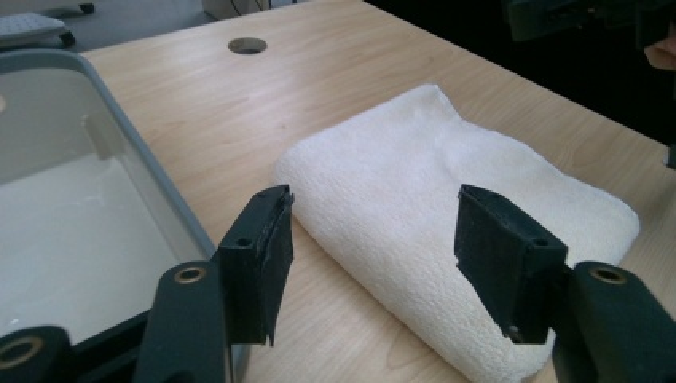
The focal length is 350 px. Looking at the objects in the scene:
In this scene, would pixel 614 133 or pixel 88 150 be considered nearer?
pixel 88 150

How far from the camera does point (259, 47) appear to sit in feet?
1.459

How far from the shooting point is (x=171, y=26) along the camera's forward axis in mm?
1699

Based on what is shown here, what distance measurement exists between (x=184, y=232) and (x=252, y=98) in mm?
240

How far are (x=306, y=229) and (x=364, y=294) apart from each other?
58 mm

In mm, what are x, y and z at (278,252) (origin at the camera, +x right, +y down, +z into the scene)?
(-15, 15, 84)

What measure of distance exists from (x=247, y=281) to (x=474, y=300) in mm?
150

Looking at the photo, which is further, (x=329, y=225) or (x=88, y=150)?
(x=88, y=150)

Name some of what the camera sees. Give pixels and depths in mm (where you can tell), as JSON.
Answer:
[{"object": "towel", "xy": [415, 208], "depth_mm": 219}, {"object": "bin", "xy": [120, 160]}]

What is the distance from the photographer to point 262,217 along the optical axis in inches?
3.19

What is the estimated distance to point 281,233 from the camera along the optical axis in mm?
87

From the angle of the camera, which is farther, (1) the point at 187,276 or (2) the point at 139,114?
(2) the point at 139,114

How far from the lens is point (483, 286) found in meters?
0.086

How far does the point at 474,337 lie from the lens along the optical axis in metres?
0.178

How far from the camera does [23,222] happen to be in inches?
9.40

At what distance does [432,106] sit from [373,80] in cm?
13.1

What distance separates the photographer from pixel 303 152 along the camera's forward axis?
0.250 meters

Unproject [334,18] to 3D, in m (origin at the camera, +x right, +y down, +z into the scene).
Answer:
(-0.007, -0.264, 0.525)
